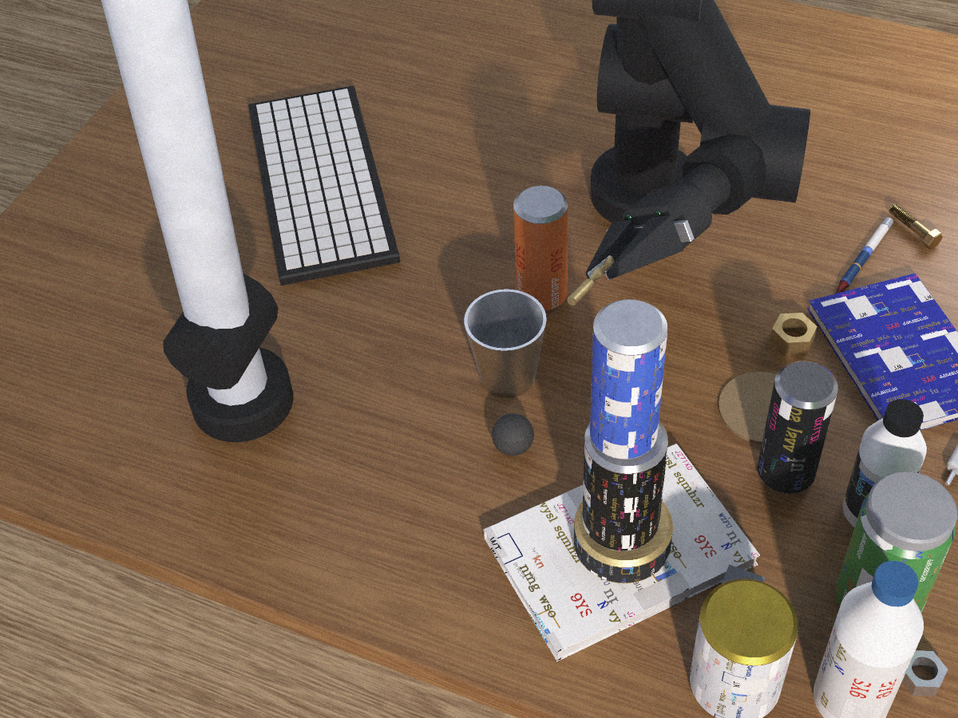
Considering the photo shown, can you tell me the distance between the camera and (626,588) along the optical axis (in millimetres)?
1129

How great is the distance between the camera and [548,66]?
162.3 cm

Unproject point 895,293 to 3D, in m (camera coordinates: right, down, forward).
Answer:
(0.424, -0.066, 1.337)

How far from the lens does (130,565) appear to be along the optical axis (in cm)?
120.8

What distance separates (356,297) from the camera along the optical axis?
54.59 inches

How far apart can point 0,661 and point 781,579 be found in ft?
4.303

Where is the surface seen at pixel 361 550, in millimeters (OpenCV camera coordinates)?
(-106, 173, 1184)

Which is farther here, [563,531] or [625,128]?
[625,128]

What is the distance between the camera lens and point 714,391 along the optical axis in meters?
1.283

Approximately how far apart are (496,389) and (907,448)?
0.392 metres

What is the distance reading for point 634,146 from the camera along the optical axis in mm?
1372

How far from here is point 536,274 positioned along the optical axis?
4.311 ft

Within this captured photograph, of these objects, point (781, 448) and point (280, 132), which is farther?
point (280, 132)

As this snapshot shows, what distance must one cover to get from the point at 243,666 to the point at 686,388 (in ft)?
3.162

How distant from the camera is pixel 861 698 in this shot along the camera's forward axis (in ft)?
3.307

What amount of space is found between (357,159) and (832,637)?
78.4 cm

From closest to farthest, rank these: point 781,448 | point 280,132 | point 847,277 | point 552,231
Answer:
1. point 781,448
2. point 552,231
3. point 847,277
4. point 280,132

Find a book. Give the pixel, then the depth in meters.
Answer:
[595, 601], 1.122 meters

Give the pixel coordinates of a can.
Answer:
(742,649)
